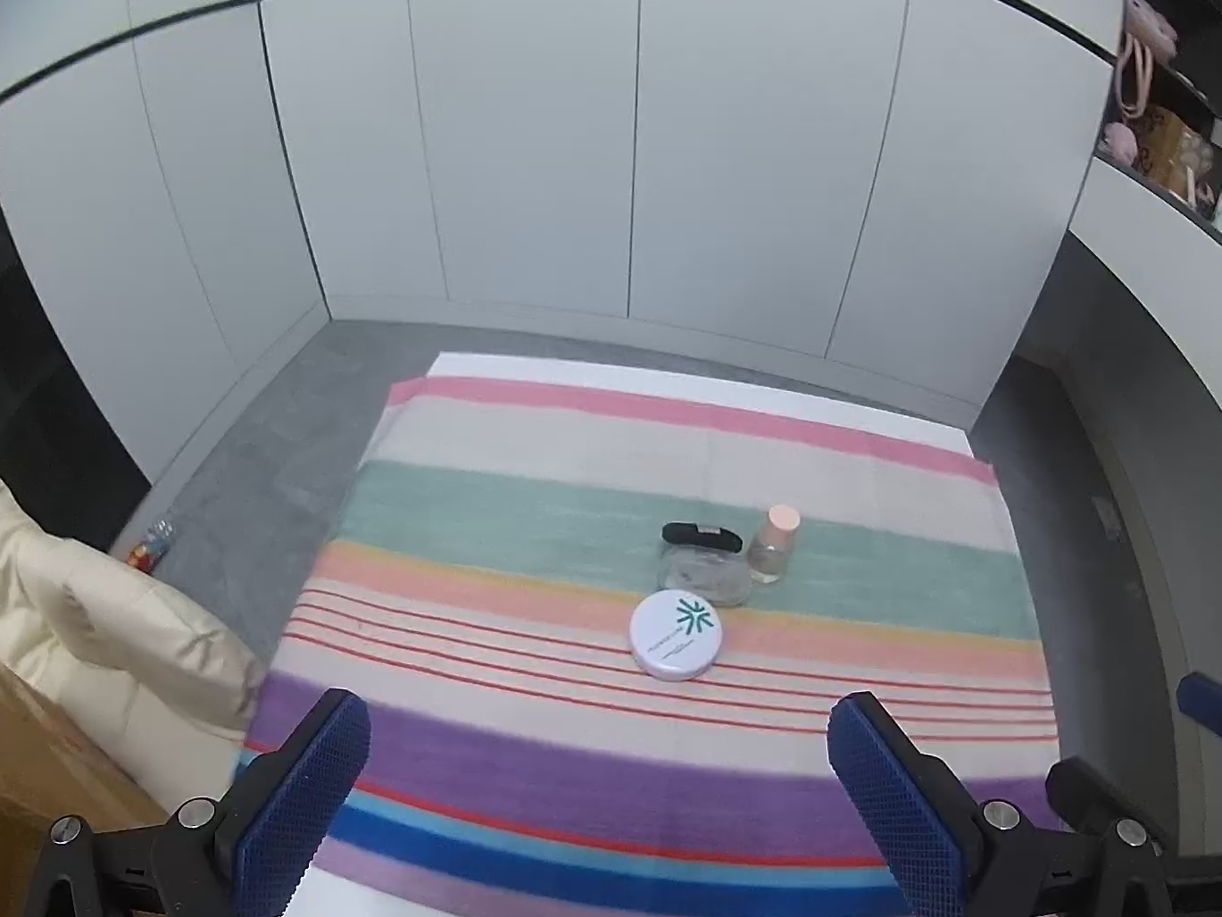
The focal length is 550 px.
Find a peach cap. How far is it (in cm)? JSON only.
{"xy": [783, 520], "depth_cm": 31.7}
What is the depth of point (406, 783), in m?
0.278
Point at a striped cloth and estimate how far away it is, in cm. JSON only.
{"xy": [512, 740], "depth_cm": 29.6}
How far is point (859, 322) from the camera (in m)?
1.041
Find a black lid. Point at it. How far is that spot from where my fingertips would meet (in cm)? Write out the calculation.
Where the fingertips would meet: pixel (596, 680), depth ≈ 13.1 cm
Black lid: pixel (702, 538), depth ≈ 33.2 cm
Ahead = object depth - fingertip depth = 33.2 - 13.1 = 20.1 cm
Right of the fingertips ≈ 6.5 cm
Down from the fingertips ≈ -3.4 cm
Total distance = √(ahead² + right² + down²) = √(20.1² + 6.5² + (-3.4)²) = 21.4 cm
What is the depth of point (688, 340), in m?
1.214
